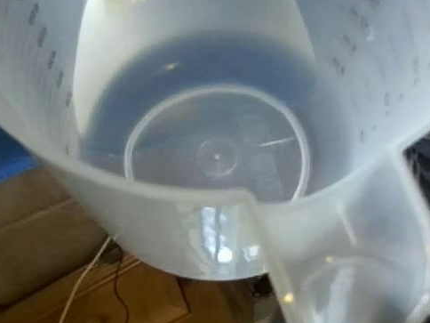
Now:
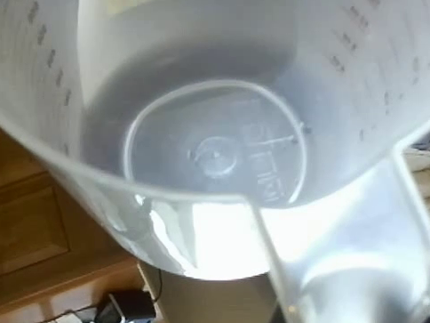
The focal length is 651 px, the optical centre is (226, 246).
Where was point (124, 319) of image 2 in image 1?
out of view
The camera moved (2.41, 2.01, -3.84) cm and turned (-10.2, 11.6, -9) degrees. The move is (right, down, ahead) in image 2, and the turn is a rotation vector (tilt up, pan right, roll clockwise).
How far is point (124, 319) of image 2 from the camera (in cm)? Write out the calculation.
Same point in image 1: out of view, so can't triangulate
Estimated depth: about 134.6 cm
